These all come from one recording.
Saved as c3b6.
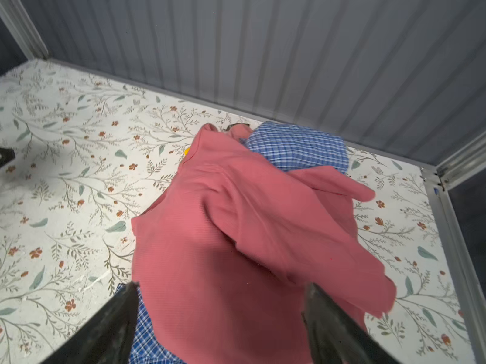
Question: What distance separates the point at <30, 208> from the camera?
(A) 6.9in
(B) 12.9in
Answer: B

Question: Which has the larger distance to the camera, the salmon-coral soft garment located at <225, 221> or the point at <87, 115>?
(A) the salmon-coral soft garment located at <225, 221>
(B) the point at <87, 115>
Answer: B

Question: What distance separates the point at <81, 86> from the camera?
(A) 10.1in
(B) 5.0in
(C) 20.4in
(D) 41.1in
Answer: C

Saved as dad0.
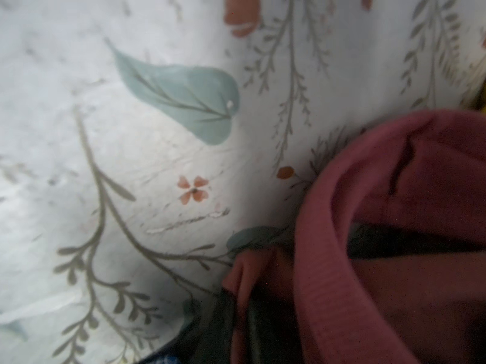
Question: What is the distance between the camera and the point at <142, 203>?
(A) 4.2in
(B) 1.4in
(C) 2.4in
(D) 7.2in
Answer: C

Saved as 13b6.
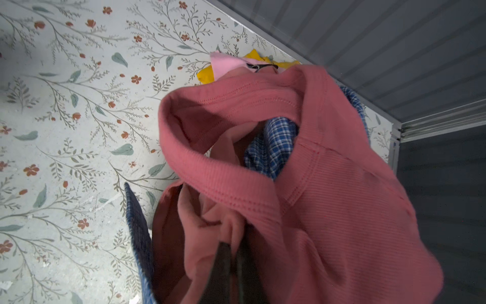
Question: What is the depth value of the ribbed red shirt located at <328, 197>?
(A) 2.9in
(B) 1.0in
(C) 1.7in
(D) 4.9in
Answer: D

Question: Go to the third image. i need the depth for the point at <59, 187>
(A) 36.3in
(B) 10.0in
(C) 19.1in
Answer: B

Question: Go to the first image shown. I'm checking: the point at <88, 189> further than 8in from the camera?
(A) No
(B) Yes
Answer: B

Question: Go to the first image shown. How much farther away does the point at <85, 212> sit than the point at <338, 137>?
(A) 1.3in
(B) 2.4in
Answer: B

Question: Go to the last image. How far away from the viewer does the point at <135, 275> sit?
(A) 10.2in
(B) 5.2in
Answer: A

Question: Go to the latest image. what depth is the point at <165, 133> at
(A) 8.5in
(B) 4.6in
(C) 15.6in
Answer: B

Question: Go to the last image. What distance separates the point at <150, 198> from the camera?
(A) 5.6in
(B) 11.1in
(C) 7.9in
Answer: B

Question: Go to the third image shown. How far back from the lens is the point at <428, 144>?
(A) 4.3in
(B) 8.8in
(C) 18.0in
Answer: C

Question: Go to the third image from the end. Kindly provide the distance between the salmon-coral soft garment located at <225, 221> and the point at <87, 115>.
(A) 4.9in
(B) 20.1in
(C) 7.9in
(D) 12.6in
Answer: B

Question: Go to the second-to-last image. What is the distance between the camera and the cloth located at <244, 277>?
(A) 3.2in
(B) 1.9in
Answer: A

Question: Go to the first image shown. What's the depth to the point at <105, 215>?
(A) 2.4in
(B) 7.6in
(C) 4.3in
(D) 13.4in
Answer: D

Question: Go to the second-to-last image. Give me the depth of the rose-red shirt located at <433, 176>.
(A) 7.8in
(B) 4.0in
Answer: B

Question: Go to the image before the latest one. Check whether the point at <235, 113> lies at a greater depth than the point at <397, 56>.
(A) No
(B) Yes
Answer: A

